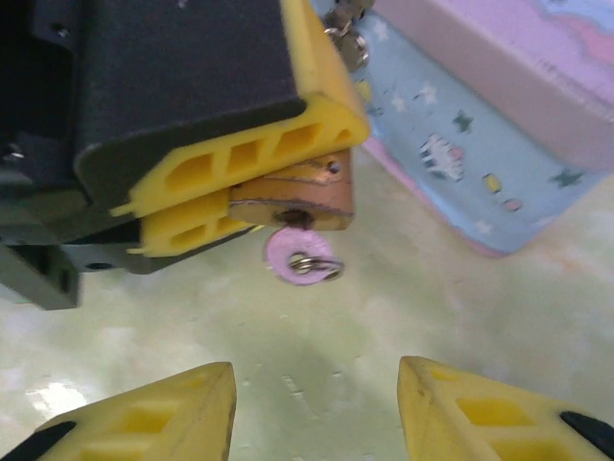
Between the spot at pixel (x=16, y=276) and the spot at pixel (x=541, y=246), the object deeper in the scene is the spot at pixel (x=541, y=246).
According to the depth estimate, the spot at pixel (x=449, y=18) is 8.9 centimeters from the camera.
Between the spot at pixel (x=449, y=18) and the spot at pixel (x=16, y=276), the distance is 11.3 centimeters.
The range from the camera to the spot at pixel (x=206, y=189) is 7.7 centimeters.
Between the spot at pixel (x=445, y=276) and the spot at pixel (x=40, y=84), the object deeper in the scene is the spot at pixel (x=445, y=276).
